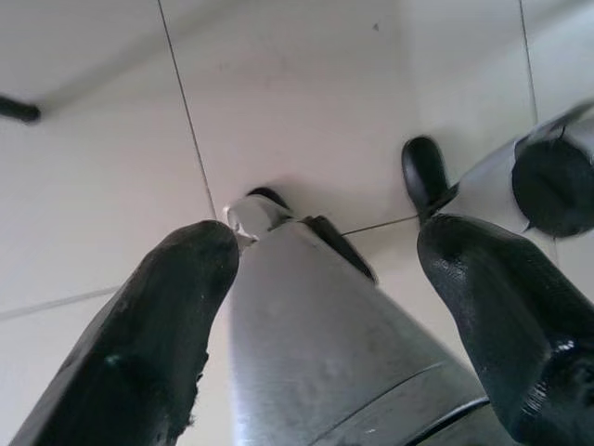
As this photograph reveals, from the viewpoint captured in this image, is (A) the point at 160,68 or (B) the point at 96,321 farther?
(A) the point at 160,68

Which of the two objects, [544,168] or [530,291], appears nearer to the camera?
[530,291]

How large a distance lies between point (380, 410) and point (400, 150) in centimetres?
56.2

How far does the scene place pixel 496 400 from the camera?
0.07m

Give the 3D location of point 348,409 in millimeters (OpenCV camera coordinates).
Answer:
(13, 47, 93)

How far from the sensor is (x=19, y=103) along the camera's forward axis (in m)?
0.52

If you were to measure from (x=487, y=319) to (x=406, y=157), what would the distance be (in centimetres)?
56.5

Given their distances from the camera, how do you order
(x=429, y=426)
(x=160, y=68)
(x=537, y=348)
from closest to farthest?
(x=537, y=348) < (x=429, y=426) < (x=160, y=68)

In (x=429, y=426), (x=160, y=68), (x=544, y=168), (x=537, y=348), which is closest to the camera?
(x=537, y=348)

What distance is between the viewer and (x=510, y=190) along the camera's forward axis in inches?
13.00

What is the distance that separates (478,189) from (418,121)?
26.6 cm

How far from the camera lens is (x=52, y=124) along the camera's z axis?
544mm

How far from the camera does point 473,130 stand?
61.6 cm

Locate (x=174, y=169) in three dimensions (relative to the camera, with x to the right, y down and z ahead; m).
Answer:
(-0.188, -0.075, 0.575)

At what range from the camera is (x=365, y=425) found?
0.09 metres

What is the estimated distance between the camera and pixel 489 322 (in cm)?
7.2

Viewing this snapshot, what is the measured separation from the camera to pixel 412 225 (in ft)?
2.04

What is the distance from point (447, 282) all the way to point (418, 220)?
555mm

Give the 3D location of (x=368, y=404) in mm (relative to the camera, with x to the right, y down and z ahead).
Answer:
(17, 46, 92)

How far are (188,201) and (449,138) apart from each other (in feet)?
1.41

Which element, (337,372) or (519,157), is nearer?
(337,372)

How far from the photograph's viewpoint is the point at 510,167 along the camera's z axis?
12.82 inches

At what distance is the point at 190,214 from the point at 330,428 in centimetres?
52.8
